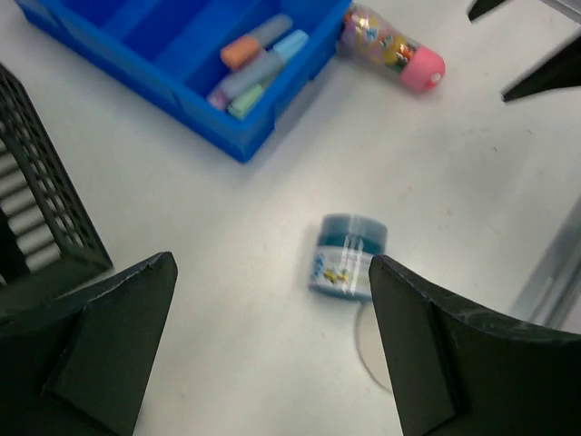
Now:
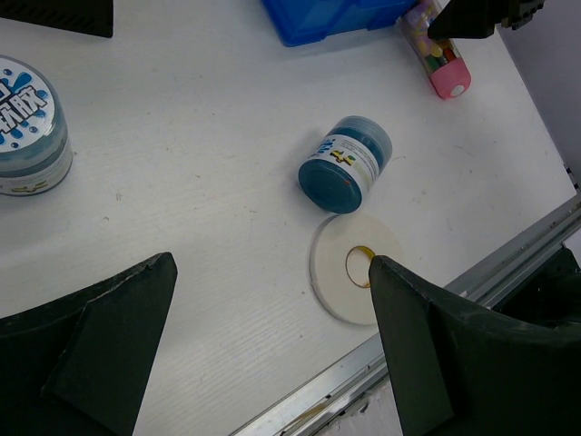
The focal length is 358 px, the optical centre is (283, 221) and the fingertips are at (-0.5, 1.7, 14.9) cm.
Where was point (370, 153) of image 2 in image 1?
[359, 251]
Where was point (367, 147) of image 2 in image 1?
[354, 248]
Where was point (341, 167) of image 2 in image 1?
[339, 286]
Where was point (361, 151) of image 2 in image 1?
[350, 256]
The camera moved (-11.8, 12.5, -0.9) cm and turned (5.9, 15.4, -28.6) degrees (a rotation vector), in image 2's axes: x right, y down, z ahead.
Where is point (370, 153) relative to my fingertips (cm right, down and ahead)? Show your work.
Match in image 1: (359, 251)
Lens distortion: small
Without the rotation = (359, 251) rotated by (-5.9, -15.4, 28.6) degrees = (233, 296)
Disparity in y = 296 - 153 = 143 px
Pixels from centre = 296 - 221 = 75 px
Depth = (focal length × move down - pixels from centre × move ahead) / disparity = (358 × 12.5 - 75 × (-0.9)) / 143 = (4475 - (-67.5)) / 143 = 4542.5 / 143 = 31.8 cm
Right of the camera = (x - centre x) × depth / focal length = (370 - 283) × 31.8 / 358 = 7.7 cm
Down from the camera = (y - centre y) × depth / focal length = (153 - 221) × 31.8 / 358 = -6.0 cm
From the fingertips = (right, down, depth) - fingertips = (7.7, -6.0, 31.8) - (-0.5, 1.7, 14.9) = (8.2, -7.7, 16.9) cm
Between the fingers? no
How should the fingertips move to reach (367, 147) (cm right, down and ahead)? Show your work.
Match in image 1: (354, 248)
Lens distortion: small
Without the rotation = (354, 248) rotated by (-5.9, -15.4, 28.6) degrees = (230, 291)
Disparity in y = 291 - 147 = 144 px
Pixels from centre = 291 - 221 = 70 px
Depth = (focal length × move down - pixels from centre × move ahead) / disparity = (358 × 12.5 - 70 × (-0.9)) / 144 = (4475 - (-63)) / 144 = 4538 / 144 = 31.5 cm
Right of the camera = (x - centre x) × depth / focal length = (367 - 283) × 31.5 / 358 = 7.4 cm
Down from the camera = (y - centre y) × depth / focal length = (147 - 221) × 31.5 / 358 = -6.5 cm
From the fingertips = (right, down, depth) - fingertips = (7.4, -6.5, 31.5) - (-0.5, 1.7, 14.9) = (7.9, -8.2, 16.6) cm
Between the fingers? no
